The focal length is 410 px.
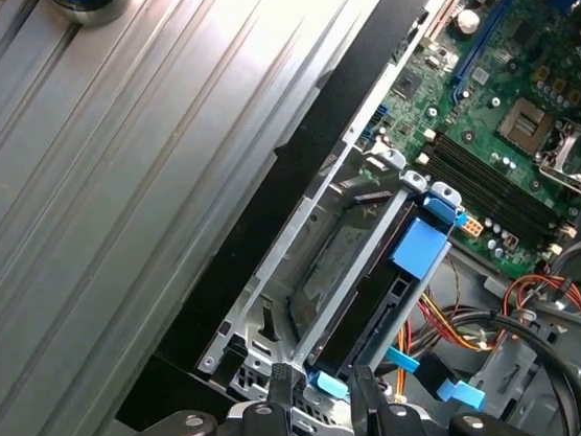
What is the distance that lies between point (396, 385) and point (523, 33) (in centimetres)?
31.9

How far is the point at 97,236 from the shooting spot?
0.355m

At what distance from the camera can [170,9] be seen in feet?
1.170

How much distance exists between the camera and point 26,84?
13.65 inches

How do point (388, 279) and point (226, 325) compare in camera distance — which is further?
point (388, 279)

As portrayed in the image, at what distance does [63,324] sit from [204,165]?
0.599 feet

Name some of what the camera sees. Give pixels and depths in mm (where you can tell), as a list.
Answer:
- drive cage (273, 307)
- disk (382, 297): 216 mm

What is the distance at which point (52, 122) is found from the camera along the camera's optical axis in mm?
350

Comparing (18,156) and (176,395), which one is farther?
(18,156)

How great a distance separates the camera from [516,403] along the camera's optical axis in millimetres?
368

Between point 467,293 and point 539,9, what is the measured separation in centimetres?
26.2

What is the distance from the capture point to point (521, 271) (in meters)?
0.366

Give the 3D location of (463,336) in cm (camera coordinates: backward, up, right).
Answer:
(-33.0, -9.5, 14.0)

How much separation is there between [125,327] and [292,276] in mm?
151

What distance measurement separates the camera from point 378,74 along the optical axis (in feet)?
0.632

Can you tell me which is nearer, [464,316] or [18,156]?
[464,316]

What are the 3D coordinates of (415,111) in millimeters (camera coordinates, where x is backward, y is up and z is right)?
(-355, 92, 108)

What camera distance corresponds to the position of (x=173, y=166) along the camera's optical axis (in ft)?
1.181
